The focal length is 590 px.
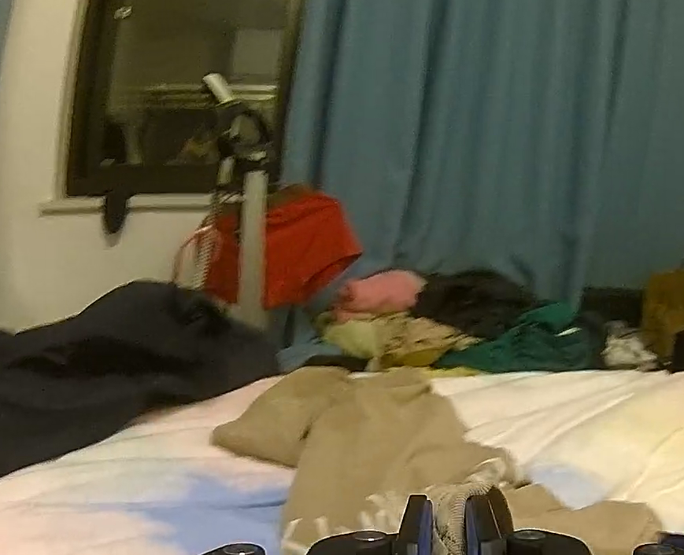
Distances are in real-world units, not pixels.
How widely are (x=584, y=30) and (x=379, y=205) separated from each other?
949 millimetres

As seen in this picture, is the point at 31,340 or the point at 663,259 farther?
the point at 663,259

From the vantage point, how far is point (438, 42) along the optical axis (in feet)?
5.570

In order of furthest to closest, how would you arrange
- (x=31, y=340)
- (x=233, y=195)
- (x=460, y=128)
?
(x=460, y=128) > (x=233, y=195) > (x=31, y=340)

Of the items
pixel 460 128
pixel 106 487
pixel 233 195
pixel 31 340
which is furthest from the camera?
pixel 460 128

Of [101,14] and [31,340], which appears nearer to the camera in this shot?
[31,340]

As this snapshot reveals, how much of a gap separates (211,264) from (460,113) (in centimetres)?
90.6

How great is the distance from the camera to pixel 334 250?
1395 mm

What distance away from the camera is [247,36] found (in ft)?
6.299

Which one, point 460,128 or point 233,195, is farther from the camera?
point 460,128

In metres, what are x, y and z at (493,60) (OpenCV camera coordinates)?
(0.441, -0.688, 1.702)

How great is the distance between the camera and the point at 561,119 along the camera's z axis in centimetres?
177.4

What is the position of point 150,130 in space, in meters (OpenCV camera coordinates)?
(-0.667, -0.513, 1.909)

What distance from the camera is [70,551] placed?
0.354 metres

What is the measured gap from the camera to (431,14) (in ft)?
5.582

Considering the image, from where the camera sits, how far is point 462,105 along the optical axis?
1738 mm

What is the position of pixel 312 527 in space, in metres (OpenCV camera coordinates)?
(-0.023, 0.159, 0.354)

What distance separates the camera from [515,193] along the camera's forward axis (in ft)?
5.844

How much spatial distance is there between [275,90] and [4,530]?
1.776 metres

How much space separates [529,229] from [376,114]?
1.980 feet

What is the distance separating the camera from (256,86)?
1939mm

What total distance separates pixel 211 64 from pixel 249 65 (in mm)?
133

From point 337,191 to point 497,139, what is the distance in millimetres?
518
